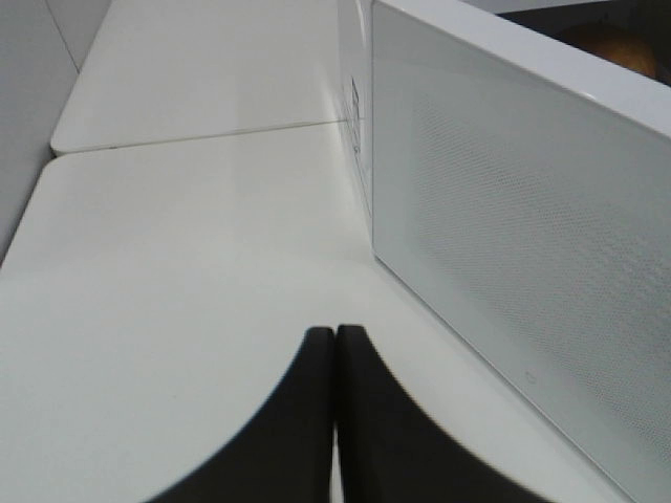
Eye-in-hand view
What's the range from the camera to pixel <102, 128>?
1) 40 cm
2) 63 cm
2)
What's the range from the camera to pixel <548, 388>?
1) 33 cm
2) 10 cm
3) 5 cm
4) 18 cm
1)
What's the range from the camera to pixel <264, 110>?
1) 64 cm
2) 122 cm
1)
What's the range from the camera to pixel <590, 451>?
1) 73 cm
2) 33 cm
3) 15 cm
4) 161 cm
2)
